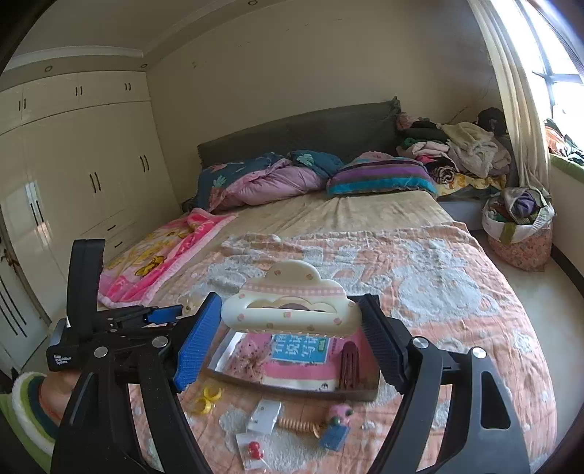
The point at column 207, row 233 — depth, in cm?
around 114.4 cm
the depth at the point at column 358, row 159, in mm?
around 1434 mm
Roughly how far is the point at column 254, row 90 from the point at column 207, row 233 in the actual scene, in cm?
around 180.0 cm
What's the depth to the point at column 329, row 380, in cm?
around 32.1 cm
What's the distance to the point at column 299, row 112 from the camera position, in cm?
around 202.8 cm
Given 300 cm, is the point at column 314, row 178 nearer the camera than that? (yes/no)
yes
